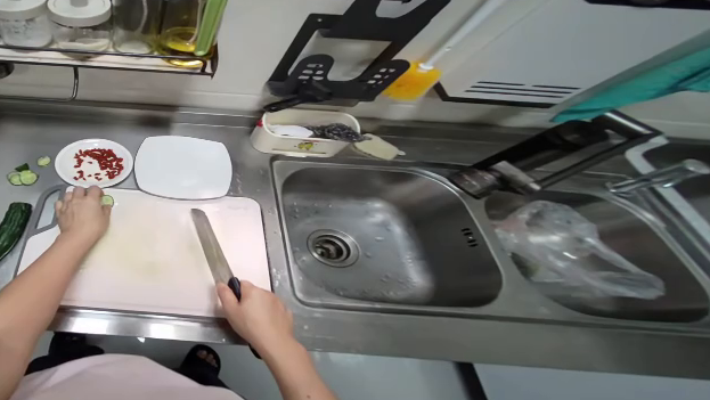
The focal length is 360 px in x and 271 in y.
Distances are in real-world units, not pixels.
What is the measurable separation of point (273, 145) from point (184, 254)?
33.7 centimetres

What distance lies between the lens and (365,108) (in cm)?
83.3

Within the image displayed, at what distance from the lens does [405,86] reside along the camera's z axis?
2.399 ft

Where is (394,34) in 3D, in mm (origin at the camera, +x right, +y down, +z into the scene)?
(60, -324, 638)

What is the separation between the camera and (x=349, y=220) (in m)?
1.023

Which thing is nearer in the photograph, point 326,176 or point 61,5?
point 61,5

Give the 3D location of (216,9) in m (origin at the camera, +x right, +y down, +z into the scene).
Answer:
(-0.115, -0.259, 0.349)

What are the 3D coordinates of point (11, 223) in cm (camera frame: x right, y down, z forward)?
(-47.7, 6.6, 41.1)

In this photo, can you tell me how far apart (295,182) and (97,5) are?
60.5 cm

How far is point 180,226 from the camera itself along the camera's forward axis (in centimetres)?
57.6

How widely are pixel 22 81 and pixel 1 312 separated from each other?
1.803 feet

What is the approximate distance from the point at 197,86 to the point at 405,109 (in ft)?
1.338

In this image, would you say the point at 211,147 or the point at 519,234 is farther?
the point at 519,234

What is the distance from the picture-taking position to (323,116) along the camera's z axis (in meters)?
0.784

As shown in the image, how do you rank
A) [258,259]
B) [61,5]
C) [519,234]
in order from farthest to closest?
[519,234] > [258,259] > [61,5]

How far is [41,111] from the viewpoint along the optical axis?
55.5 centimetres

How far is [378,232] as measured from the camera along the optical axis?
1.030 m

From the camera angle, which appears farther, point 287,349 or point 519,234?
point 519,234

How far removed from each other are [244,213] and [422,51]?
0.425 m

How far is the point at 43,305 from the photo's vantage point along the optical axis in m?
0.304

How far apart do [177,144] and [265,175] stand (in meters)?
0.192

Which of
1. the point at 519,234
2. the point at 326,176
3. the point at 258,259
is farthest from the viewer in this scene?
the point at 519,234

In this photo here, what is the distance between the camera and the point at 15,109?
20.56 inches
